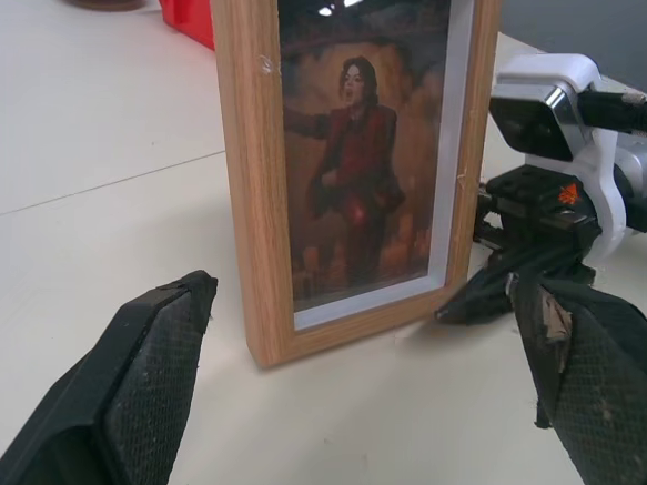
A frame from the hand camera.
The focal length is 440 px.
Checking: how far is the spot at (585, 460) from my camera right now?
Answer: 7.3 centimetres.
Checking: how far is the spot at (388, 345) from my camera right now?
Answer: 21.5 centimetres.
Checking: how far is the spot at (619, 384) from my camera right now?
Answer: 6.5 centimetres.
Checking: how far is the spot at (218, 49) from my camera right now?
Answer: 15.5 centimetres.
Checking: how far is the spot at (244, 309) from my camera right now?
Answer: 18.9 centimetres.
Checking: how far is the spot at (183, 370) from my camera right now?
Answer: 8.5 centimetres.
